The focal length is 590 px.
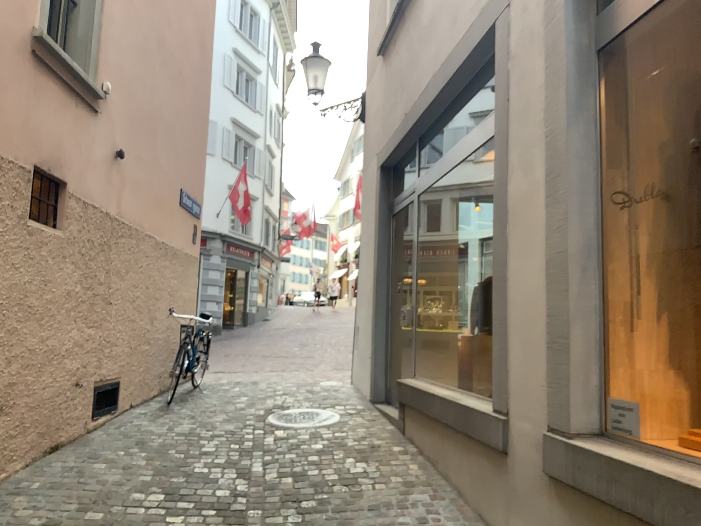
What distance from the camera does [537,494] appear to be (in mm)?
2770

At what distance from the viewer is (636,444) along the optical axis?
2.29m

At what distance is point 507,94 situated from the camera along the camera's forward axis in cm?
334

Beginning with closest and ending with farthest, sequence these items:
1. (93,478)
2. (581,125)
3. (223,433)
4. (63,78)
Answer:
(581,125) < (93,478) < (63,78) < (223,433)

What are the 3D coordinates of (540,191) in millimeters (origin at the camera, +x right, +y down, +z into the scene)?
(925, -349, 2886)

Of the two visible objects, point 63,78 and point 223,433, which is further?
point 223,433

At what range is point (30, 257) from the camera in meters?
3.87

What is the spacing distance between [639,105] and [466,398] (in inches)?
78.6

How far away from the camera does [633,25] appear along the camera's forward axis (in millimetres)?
2536

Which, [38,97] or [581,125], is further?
[38,97]

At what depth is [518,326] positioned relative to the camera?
10.0 feet

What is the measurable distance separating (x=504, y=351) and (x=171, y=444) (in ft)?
9.07

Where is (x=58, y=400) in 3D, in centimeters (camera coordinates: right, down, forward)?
(-213, 100, 428)

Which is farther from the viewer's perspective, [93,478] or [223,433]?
[223,433]

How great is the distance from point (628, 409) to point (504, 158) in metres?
1.52

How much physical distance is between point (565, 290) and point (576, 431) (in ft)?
1.98

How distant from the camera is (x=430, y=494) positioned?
12.0 ft

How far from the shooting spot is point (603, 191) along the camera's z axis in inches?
105

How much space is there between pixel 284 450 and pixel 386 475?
93 cm

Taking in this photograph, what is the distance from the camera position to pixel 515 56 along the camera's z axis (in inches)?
129

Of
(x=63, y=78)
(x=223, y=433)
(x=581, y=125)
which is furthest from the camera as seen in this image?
(x=223, y=433)

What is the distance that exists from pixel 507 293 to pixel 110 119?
11.8 feet

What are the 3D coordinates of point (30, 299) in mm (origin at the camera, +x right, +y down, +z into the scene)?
(-2118, 237, 3891)
